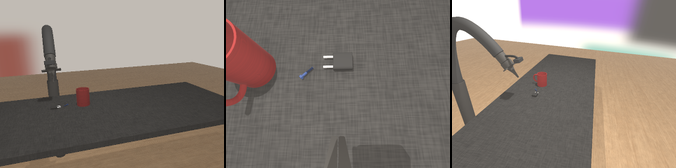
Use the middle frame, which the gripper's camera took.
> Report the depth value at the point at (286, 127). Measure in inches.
8.6 inches
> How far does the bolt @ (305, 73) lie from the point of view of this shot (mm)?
232 millimetres
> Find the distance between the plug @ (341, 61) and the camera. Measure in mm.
225 millimetres
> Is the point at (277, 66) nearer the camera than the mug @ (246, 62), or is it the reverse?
the mug @ (246, 62)
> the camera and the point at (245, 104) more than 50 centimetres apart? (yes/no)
no
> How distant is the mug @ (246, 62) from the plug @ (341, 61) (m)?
0.139 metres
